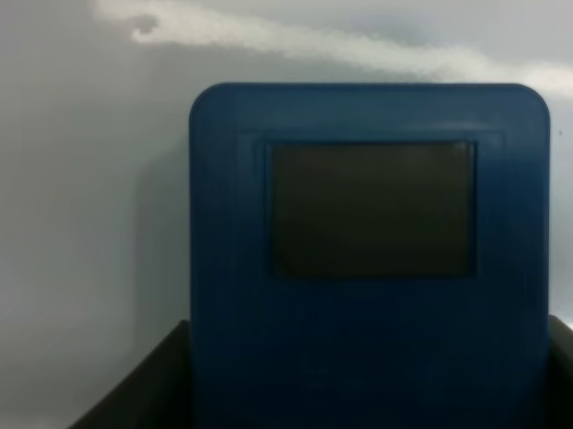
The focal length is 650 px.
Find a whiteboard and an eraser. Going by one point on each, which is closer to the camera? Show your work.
Whiteboard: pixel (99, 171), depth ≈ 11.6 cm
Eraser: pixel (370, 268), depth ≈ 9.6 cm
Comparison: 9.6 < 11.6
Answer: eraser
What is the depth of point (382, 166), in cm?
9.5
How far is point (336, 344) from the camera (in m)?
0.096
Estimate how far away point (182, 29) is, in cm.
11.8
